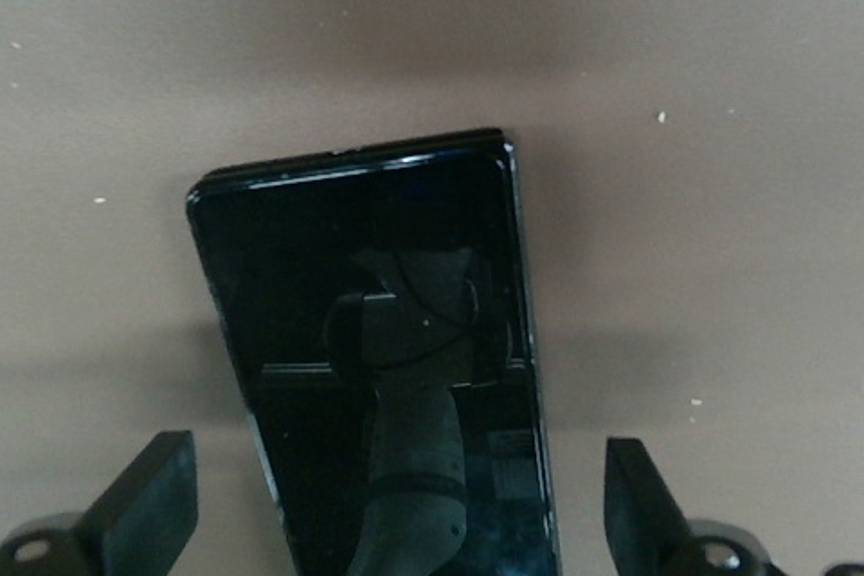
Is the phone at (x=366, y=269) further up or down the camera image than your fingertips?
up

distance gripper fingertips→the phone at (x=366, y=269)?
4.6 cm

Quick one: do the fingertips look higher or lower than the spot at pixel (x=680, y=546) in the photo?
higher

